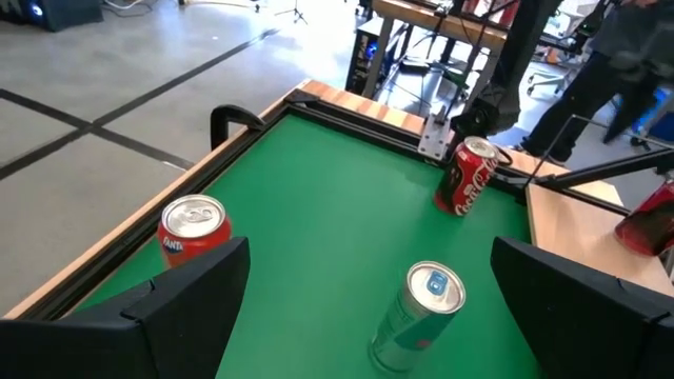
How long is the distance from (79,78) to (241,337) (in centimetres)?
229.5

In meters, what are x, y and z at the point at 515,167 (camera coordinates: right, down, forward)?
(0.367, -0.055, 0.710)

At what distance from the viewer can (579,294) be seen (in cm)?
7.2

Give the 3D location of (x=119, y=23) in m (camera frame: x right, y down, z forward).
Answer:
(-1.769, -1.371, 2.708)

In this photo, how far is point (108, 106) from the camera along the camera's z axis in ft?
5.986

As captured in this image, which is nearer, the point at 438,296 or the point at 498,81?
the point at 438,296

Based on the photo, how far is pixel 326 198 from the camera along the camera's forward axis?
55.3cm

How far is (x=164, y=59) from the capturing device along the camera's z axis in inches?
94.05

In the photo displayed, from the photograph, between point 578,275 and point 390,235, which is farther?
point 390,235

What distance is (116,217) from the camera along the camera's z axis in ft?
4.251

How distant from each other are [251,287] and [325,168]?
0.872 feet

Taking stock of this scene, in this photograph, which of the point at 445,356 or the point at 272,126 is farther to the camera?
the point at 272,126

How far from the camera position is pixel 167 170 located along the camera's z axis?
154.5 cm

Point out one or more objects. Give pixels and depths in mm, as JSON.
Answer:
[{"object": "red-orange soda can", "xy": [194, 228], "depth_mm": 296}, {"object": "pale green slim can", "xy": [420, 308], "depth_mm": 278}]

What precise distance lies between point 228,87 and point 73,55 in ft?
3.266

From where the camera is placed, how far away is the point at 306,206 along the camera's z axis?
1.737ft

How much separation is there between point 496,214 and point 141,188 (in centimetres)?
138.6

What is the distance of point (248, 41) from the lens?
116.12 inches
